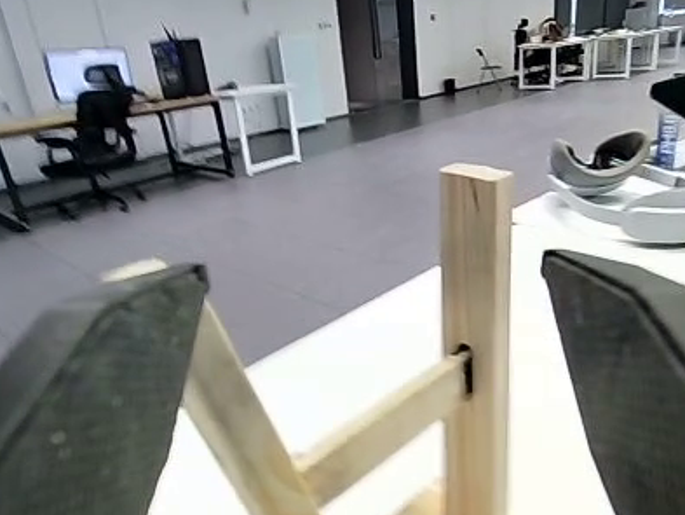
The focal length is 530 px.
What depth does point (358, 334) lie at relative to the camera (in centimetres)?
54.8

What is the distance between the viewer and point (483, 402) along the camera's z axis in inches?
9.20

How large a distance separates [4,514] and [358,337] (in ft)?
1.633

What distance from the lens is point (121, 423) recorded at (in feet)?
0.221

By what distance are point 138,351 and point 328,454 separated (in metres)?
0.128

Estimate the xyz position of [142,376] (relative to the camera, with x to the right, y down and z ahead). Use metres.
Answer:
(-0.028, 0.017, 0.073)

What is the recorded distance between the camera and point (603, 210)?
0.726m

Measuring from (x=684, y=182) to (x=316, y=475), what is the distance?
0.775 m

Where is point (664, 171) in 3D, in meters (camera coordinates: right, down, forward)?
(0.476, -0.126, 0.785)

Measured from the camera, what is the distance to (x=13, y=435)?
0.051 m

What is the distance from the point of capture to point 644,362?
0.219 feet

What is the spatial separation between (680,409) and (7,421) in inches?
2.83

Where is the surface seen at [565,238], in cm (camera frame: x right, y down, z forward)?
(29.6, -2.6, 70.4)

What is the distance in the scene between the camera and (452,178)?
0.218 m

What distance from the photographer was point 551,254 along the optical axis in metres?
0.093

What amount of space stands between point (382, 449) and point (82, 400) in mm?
159

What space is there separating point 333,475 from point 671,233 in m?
0.617

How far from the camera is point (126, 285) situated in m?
0.078
